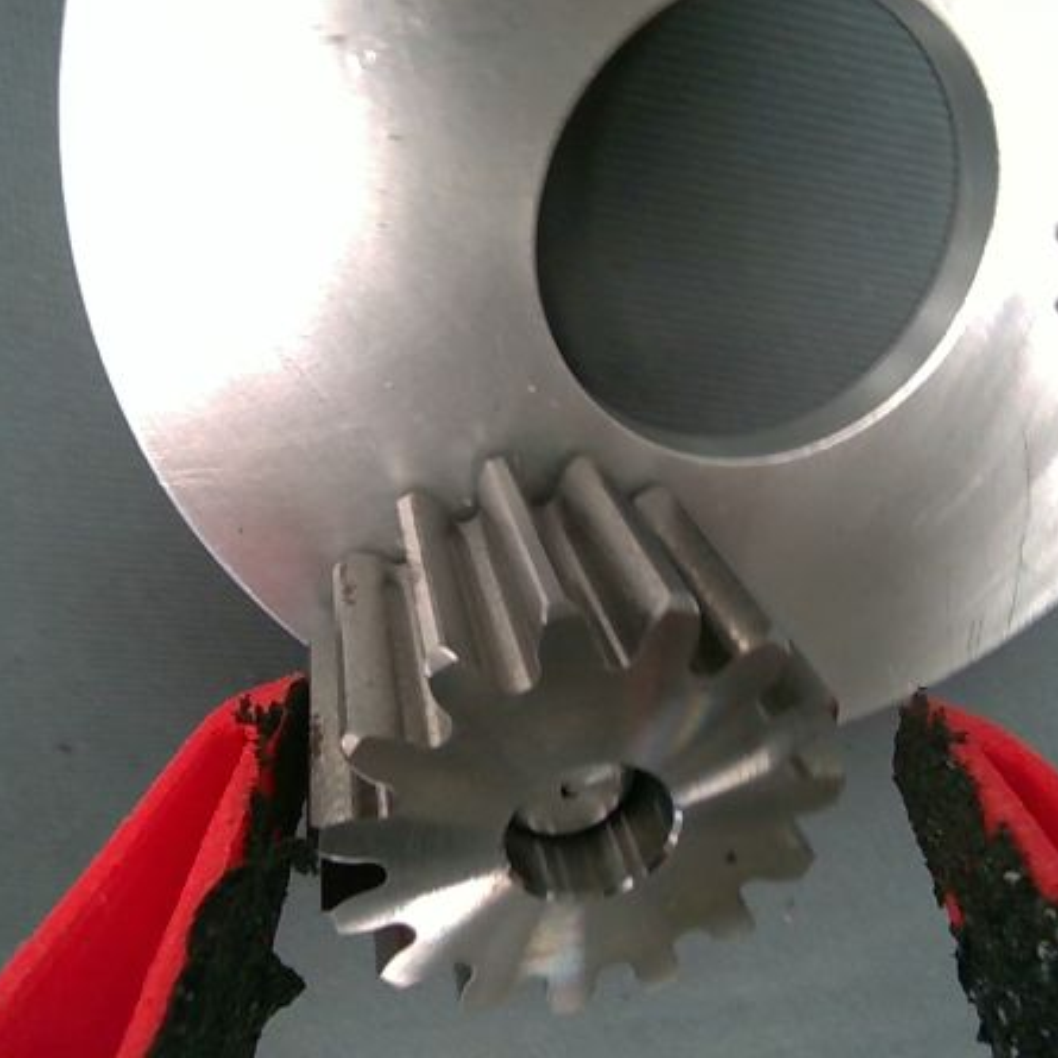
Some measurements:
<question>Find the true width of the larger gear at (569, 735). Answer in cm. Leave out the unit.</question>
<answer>4.6</answer>
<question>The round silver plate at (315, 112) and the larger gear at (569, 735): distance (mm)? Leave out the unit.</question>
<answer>57</answer>
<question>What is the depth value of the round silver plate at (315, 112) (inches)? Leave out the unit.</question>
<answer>3.1</answer>
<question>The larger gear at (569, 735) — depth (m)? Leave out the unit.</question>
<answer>0.078</answer>
